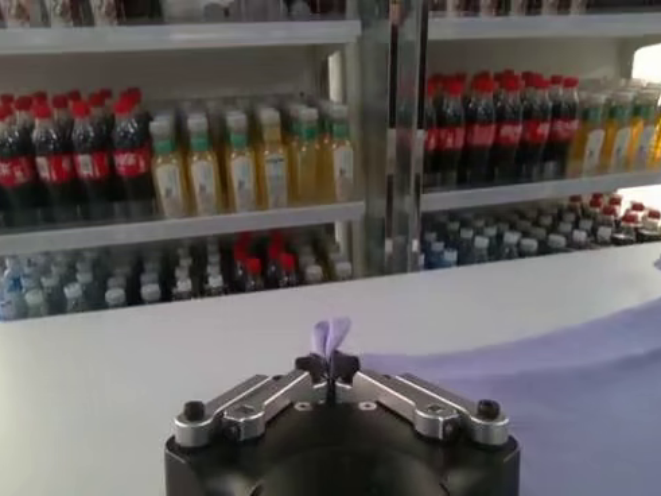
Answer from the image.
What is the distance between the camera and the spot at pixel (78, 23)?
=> Approximately 778 mm
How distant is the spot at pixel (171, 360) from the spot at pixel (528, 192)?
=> Approximately 976 mm
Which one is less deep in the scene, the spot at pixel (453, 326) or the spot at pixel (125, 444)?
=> The spot at pixel (125, 444)
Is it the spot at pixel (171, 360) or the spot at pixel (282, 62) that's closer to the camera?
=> The spot at pixel (171, 360)
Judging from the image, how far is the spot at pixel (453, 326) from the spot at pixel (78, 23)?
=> Approximately 839 mm
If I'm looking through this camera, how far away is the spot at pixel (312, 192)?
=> Approximately 970 mm
